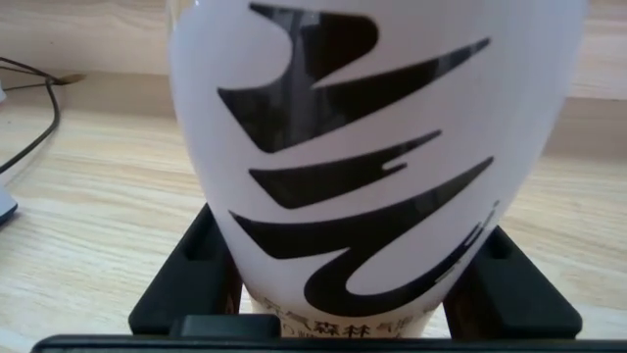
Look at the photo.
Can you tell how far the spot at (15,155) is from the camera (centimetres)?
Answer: about 32.4cm
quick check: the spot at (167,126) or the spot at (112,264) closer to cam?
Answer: the spot at (112,264)
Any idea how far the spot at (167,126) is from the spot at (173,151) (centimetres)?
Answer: about 6.1cm
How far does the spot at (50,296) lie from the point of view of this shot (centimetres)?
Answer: about 19.3cm
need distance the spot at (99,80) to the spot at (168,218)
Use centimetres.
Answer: about 37.3cm
